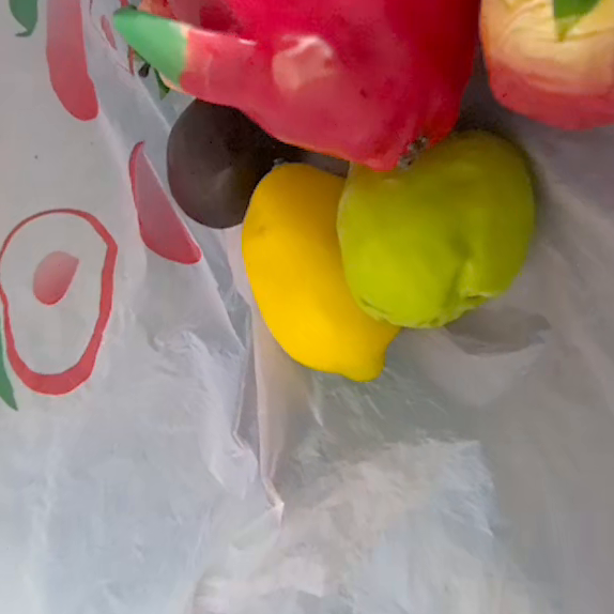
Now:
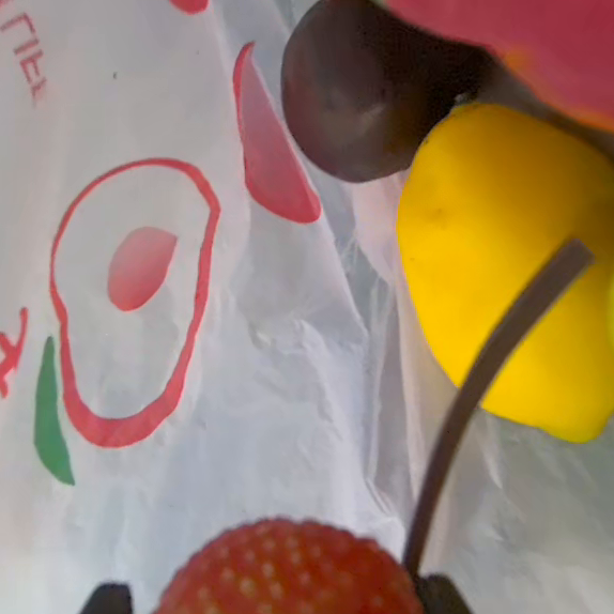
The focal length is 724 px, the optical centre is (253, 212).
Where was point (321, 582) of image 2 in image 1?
moved
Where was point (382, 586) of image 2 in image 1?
moved
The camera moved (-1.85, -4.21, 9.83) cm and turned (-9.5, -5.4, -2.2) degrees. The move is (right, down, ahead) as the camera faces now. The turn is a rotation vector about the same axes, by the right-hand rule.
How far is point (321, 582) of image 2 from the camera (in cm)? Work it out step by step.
In image 1: it moved, so can't triangulate
Estimated depth ≈ 7.3 cm
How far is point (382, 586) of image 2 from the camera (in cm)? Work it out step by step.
In image 1: it moved, so can't triangulate
Estimated depth ≈ 7.5 cm
